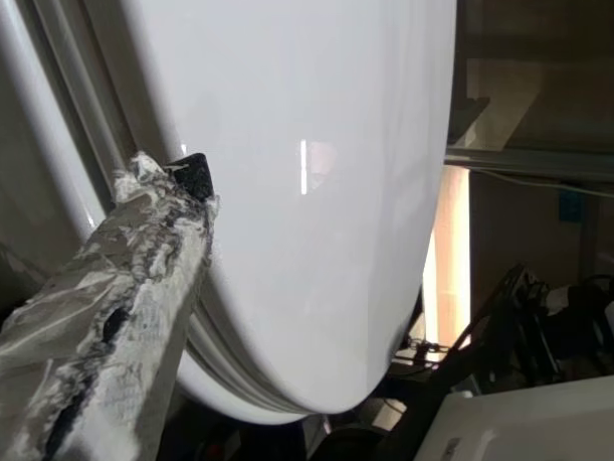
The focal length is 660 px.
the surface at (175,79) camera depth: 209 millimeters
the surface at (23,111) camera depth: 211 millimeters
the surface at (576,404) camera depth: 466 millimeters
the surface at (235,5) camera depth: 231 millimeters
